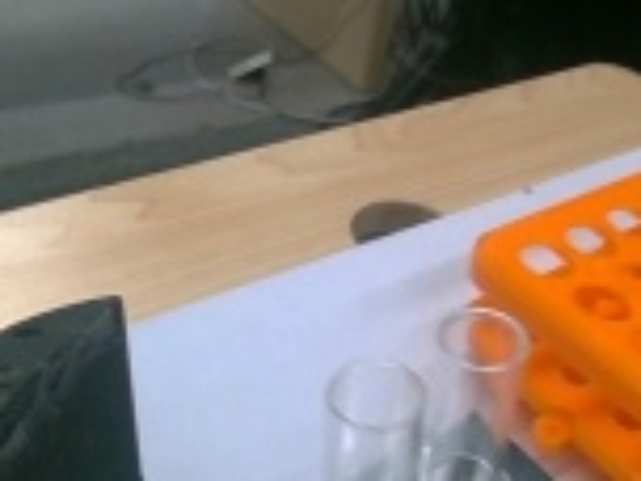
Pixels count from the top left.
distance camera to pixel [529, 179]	451 mm
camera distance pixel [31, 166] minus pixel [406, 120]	1104 mm
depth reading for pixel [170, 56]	1977 mm
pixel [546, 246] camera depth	286 mm
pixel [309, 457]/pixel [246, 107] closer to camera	pixel [309, 457]
